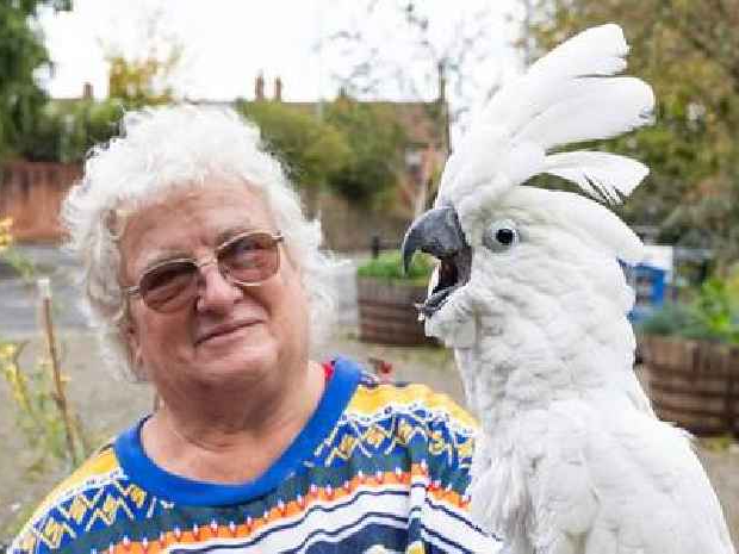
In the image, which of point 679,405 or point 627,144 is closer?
point 679,405

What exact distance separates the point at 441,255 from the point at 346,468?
0.66m

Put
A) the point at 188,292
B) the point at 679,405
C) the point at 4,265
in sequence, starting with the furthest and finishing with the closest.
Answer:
the point at 4,265 > the point at 679,405 > the point at 188,292

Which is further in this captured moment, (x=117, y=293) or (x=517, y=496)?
(x=117, y=293)

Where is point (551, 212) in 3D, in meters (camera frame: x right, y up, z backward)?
(0.21, 0.07, -1.21)

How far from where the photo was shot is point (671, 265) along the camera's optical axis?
9813mm

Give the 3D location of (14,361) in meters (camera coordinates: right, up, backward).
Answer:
(-1.22, -0.29, -3.59)

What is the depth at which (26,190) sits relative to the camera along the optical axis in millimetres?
24890

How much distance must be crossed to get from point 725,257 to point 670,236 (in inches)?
90.5

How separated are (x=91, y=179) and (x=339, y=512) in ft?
2.32

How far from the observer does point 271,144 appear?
201 centimetres

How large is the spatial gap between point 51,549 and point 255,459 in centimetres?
36

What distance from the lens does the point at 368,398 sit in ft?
6.12

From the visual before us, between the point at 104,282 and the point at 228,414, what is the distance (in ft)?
1.06

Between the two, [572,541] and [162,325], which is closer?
[572,541]

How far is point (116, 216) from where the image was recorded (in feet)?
5.69

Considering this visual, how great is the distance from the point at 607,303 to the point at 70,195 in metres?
1.06

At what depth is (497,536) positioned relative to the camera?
1314mm

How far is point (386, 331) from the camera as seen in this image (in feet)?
31.3

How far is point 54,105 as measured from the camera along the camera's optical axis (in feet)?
84.3

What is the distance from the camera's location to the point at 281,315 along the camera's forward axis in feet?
5.66

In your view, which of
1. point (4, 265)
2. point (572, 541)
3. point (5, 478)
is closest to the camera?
point (572, 541)

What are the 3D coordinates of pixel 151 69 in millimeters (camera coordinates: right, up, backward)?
(-4342, 4139, -20817)
